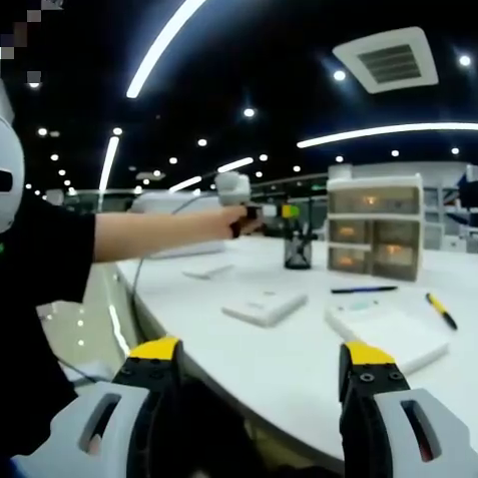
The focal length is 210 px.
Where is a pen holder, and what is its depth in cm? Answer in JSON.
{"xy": [298, 247], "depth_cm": 55.5}
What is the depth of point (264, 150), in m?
4.741
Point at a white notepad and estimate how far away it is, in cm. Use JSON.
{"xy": [383, 327], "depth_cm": 19.4}
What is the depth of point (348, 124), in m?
3.257
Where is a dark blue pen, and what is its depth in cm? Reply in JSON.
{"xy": [376, 288], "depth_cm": 35.5}
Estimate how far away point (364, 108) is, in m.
2.633
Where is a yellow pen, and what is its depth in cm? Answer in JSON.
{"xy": [432, 300], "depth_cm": 26.0}
